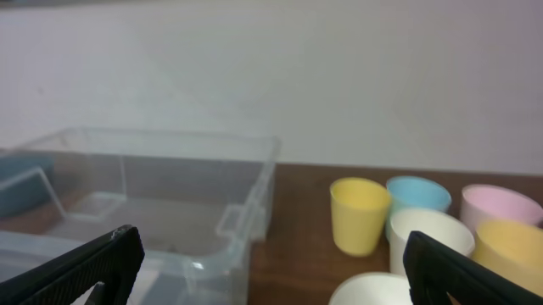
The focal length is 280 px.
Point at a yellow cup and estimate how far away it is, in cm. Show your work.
Position in the image: (361, 197)
Endpoints: (360, 178), (360, 256)
Size in pixels = 256 - 178 = 78 px
Real size ~ 10.3 cm
Depth = focal length * real size / size in pixels = 280 * 10.3 / 78 = 37.0 cm
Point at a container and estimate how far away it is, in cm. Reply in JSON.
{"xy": [178, 183], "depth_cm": 45.6}
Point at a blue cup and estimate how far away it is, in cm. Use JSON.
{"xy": [416, 191], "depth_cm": 38.0}
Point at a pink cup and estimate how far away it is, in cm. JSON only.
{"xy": [490, 202], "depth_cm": 34.3}
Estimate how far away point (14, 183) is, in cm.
38.2
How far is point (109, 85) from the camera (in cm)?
63.2
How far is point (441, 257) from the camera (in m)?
0.075
